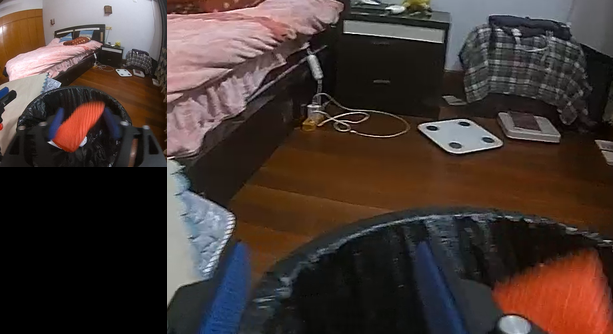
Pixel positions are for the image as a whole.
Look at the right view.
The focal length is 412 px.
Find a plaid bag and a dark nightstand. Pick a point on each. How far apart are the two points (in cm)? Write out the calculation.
Plaid bag: pixel (524, 59), depth: about 175.7 cm
Dark nightstand: pixel (391, 52), depth: about 182.4 cm
Offset in the image plane: about 63.8 cm
Depth offset = 182.4 - 175.7 = 6.7 cm
Straight-line distance = sqrt(offset in the image plane^2 + depth offset^2) = sqrt(63.8^2 + 6.7^2) = 64.2 cm
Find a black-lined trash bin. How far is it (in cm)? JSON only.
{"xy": [464, 225], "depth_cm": 34.7}
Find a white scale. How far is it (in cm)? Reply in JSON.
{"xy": [458, 135], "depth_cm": 172.6}
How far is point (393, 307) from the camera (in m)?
0.327
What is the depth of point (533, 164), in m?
1.517
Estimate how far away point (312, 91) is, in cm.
181.1
